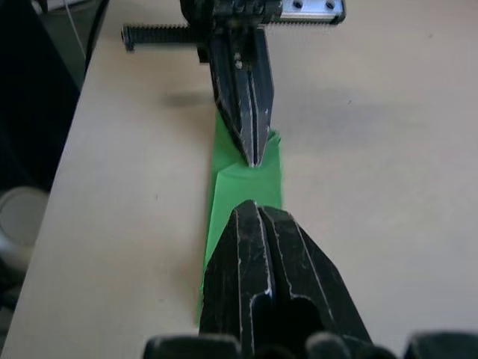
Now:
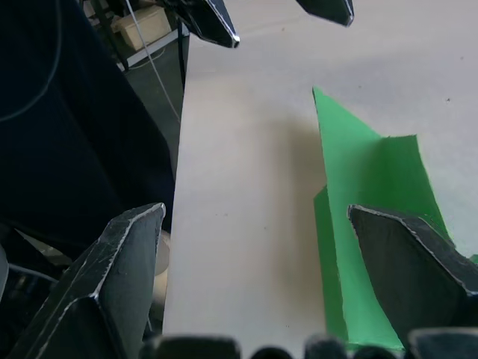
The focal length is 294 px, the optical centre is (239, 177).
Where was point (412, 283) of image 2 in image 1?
on the gripper
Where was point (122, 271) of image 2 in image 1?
on the gripper
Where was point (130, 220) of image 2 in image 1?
on the gripper
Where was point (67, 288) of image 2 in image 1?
on the gripper
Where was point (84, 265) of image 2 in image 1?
on the gripper
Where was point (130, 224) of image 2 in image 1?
on the gripper
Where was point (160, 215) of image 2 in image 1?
on the gripper
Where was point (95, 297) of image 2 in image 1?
on the gripper
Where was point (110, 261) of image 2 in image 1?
on the gripper
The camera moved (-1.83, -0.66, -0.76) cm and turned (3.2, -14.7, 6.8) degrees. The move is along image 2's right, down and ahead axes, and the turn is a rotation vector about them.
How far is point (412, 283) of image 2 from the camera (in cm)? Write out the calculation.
In image 1: it moves with the camera, so can't triangulate
Estimated depth: about 7.0 cm
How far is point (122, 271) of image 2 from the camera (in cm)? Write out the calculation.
In image 1: it moves with the camera, so can't triangulate
Estimated depth: about 6.7 cm
